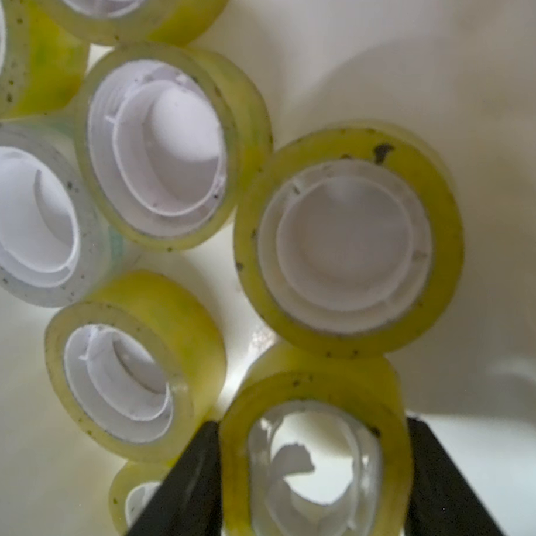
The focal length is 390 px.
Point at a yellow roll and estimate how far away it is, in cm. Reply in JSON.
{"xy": [158, 332], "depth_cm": 10.1}
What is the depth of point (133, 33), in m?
0.082
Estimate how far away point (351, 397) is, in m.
0.073
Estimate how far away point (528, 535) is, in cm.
10.5
